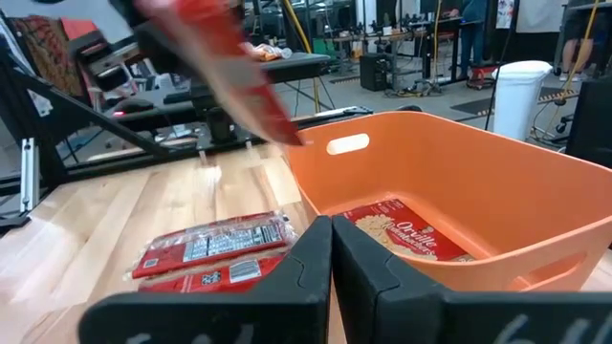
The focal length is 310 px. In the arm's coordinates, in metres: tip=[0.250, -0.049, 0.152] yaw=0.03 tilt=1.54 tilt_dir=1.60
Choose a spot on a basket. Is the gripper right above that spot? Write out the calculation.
Basket: pixel (459, 191)
Where the gripper would land: below the image
Error right in the image ≈ 0.148 m
Error up in the image ≈ 0.214 m
Image right, in the arm's axes = (cos(yaw), sin(yaw)) = (cos(0.03), sin(0.03)) = (1.000, 0.030)
Image up, in the arm's axes = (-sin(yaw), cos(yaw)) = (-0.030, 1.000)
Move = error right · image right + error up · image up = 0.148 · (1.000, 0.030) + 0.214 · (-0.030, 1.000) = (0.142, 0.218) m
New position = tip + move = (0.250, -0.049) + (0.142, 0.218) = (0.392, 0.169) m
Length of the move = √(0.142² + 0.218²) = 0.260 m
Lined up (within 0.02 m)? 0.260 ≥ 0.02, so no
